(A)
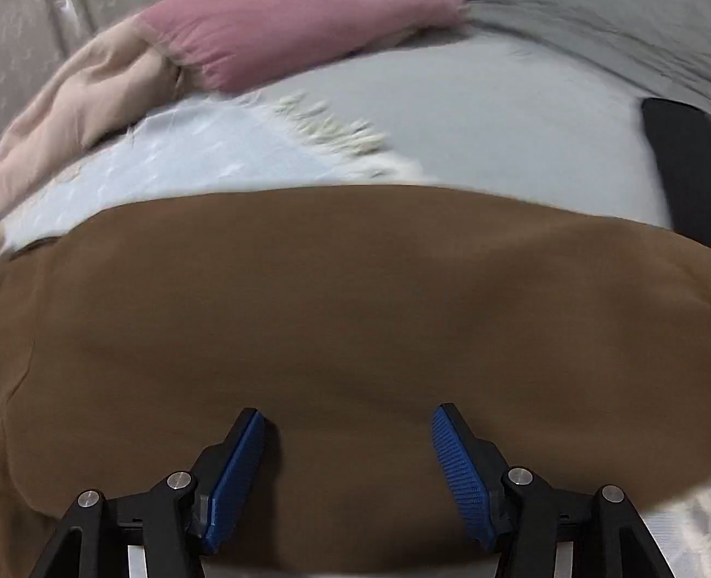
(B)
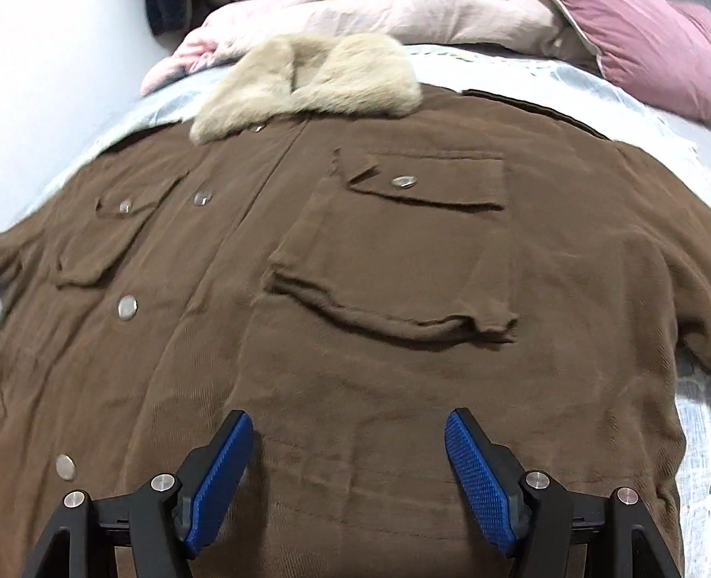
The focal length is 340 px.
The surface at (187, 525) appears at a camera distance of 0.055 m.
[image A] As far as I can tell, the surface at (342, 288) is 0.152 m from the camera.
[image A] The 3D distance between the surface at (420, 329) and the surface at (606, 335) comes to 0.096 m.
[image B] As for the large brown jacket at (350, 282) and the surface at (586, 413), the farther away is the large brown jacket at (350, 282).
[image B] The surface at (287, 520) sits 0.104 m from the camera.
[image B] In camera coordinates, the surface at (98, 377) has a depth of 0.159 m.
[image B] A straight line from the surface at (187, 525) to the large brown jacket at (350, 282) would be 0.126 m long.
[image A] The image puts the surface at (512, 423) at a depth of 0.115 m.
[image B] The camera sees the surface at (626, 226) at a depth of 0.151 m.
